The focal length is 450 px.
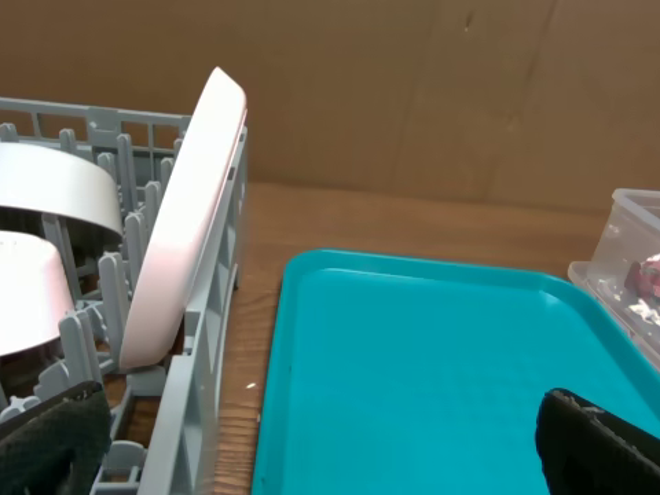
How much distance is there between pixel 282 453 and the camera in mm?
262

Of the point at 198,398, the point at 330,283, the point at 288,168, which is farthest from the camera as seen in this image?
the point at 288,168

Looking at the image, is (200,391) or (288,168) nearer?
(200,391)

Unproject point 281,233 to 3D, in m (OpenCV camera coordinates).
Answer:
(-0.054, -0.016, 0.492)

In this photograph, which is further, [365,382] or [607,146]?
[607,146]

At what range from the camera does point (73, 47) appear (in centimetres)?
50.5

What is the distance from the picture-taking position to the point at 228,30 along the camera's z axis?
50.6 cm

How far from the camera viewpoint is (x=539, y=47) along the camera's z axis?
54.2 cm

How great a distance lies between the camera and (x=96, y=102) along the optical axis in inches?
21.21

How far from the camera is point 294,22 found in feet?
1.66

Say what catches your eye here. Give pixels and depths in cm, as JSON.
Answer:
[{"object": "plate", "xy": [182, 219], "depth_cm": 19.2}]

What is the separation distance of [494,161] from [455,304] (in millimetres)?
287

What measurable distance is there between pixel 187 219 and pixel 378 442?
18.4 cm

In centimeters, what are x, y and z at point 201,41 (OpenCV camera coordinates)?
(-14.8, -23.6, 51.0)

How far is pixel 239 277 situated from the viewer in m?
0.41

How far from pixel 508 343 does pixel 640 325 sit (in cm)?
14.2

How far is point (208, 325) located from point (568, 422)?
18.6 centimetres

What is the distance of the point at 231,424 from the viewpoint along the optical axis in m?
0.28
